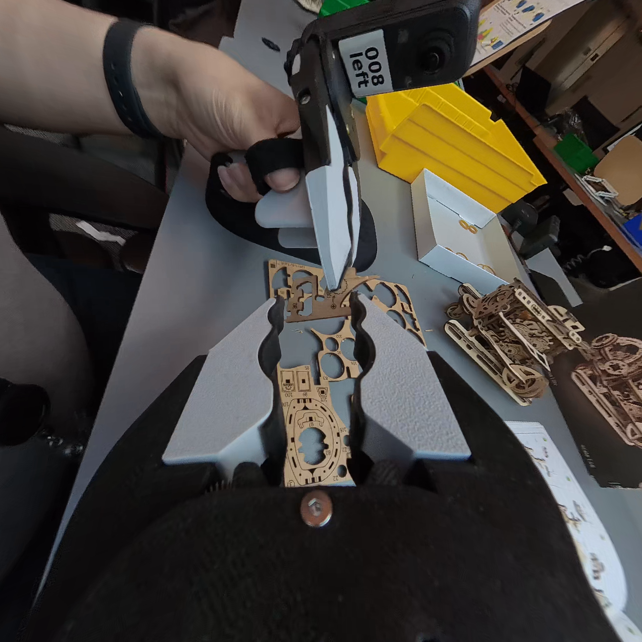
Input: Check the photo: how much farther is the point at (331, 381) than the point at (256, 372)? Report lengths in centimeters.
Output: 13.0 centimeters
Input: Determine whether the point at (622, 460) is positioned at a distance of less than 10 centimeters from the camera. (yes/no)
Output: no
Input: How far is the point at (331, 311) to the point at (622, 460)? Report lengths in centimeters.
Output: 36.6 centimeters
Input: For this image, determine the depth of the point at (331, 311). Report lengths in centimeters.
Output: 16.7 centimeters
